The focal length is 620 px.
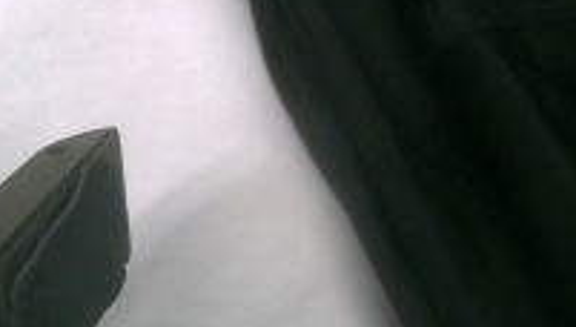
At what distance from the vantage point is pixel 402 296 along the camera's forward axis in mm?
115

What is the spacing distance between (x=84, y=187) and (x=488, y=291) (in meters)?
0.07

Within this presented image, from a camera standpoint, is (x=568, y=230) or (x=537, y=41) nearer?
(x=568, y=230)

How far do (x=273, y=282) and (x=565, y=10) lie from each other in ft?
0.33

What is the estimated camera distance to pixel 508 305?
0.377 feet

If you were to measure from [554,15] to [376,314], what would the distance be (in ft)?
0.29

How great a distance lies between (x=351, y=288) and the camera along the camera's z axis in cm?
12.6

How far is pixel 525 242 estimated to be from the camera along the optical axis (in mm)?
124

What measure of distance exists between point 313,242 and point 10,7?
81mm

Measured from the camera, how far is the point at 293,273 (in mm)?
126

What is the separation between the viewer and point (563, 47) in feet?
0.50

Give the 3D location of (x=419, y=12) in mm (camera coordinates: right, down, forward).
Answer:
(30, -35, 140)

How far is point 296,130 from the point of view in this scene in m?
0.13

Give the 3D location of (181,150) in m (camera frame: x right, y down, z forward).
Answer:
(-0.022, -0.003, 0.129)

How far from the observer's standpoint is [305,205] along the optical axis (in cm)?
13.0

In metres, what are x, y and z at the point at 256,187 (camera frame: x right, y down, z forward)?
(-0.006, 0.005, 0.130)

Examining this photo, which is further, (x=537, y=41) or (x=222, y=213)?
(x=537, y=41)

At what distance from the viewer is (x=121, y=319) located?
4.66 inches

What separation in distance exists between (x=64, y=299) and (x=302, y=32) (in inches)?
2.75

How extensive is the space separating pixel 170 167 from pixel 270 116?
24 mm
